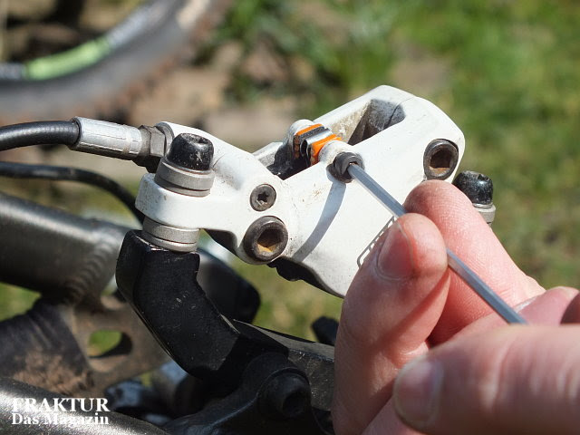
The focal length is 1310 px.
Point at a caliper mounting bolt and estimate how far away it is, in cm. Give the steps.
Location: (478, 192)
Opposite edges: (464, 171), (494, 217)
Apparent span = √((494 - 464)² + (217 - 171)²) = 55 px
Actual span ≈ 1.3 cm
Distance = focal length × actual span / apparent span = 1310 × 1.3 / 55 = 31.0 cm
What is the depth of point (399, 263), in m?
0.263
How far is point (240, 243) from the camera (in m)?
0.290
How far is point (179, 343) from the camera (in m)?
0.290
